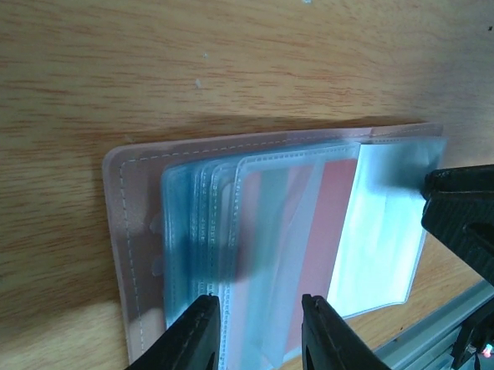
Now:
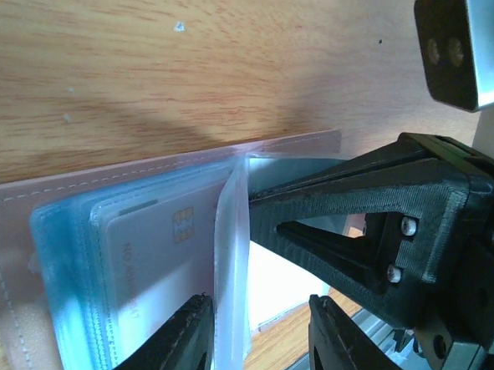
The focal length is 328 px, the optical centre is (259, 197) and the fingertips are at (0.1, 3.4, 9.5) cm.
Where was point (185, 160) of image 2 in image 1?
[292, 138]
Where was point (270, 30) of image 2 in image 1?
[387, 8]
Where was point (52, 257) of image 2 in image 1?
[176, 217]
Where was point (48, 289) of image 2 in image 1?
[167, 250]
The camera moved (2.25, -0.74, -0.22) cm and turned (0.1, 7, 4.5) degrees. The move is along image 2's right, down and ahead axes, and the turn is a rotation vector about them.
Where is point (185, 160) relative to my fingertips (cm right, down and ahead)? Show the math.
In image 1: (292, 138)
Lens distortion: small
With the camera's turn undone = (292, 138) rotated by (-0.1, -7, -4.5) degrees = (247, 138)
Parallax in x = 247 - 185 = 62 px
Pixels from centre = 247 - 259 = -12 px
Depth = (focal length * move right - pixels from centre * move ahead) / parallax = (328 * 2.25 - (-12) * (-0.22)) / 62 = (738 - 2.64) / 62 = 735.36 / 62 = 11.9 cm
Right of the camera = (x - centre x) * depth / focal length = (185 - 259) * 11.9 / 328 = -2.7 cm
Down from the camera = (y - centre y) * depth / focal length = (160 - 197) * 11.9 / 328 = -1.3 cm
Offset = (right, down, depth) - fingertips = (-2.7, -1.3, 11.9) - (0.1, 3.4, 9.5) = (-2.8, -4.7, 2.4) cm
Between the fingers? no
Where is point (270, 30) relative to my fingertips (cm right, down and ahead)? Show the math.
In image 1: (387, 8)
Lens distortion: small
With the camera's turn undone = (387, 8) rotated by (-0.1, -7, -4.5) degrees = (328, 8)
Parallax in x = 328 - 270 = 58 px
Pixels from centre = 328 - 259 = 69 px
Depth = (focal length * move right - pixels from centre * move ahead) / parallax = (328 * 2.25 - 69 * (-0.22)) / 58 = (738 - (-15.18)) / 58 = 753.18 / 58 = 13.0 cm
Right of the camera = (x - centre x) * depth / focal length = (270 - 259) * 13.0 / 328 = 0.4 cm
Down from the camera = (y - centre y) * depth / focal length = (30 - 197) * 13.0 / 328 = -6.6 cm
Offset = (right, down, depth) - fingertips = (0.4, -6.6, 13.0) - (0.1, 3.4, 9.5) = (0.3, -10.0, 3.5) cm
Between the fingers? no
